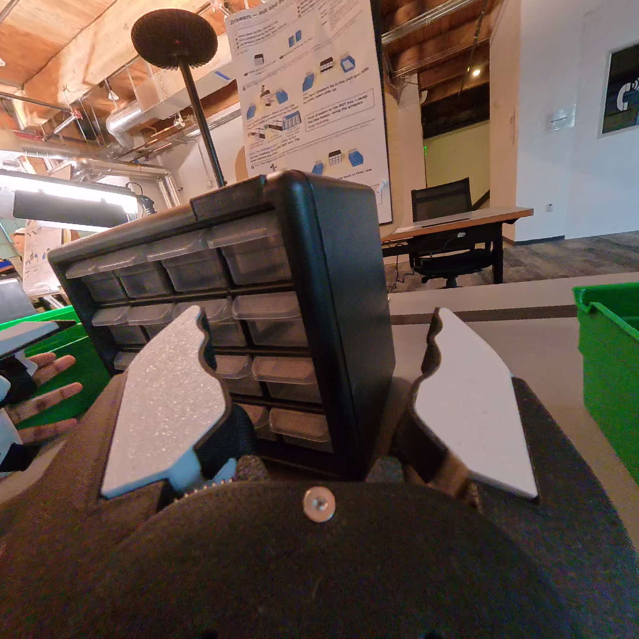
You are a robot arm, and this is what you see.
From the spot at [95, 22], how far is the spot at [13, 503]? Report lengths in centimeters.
Approximately 480.4 cm
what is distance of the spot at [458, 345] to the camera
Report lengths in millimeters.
Approximately 96 mm
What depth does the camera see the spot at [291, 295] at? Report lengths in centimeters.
Approximately 16.2 cm
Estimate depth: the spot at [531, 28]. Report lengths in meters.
Approximately 3.079 m
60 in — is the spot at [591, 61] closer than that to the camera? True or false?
False
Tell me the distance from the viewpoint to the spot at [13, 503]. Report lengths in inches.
Approximately 10.0 in
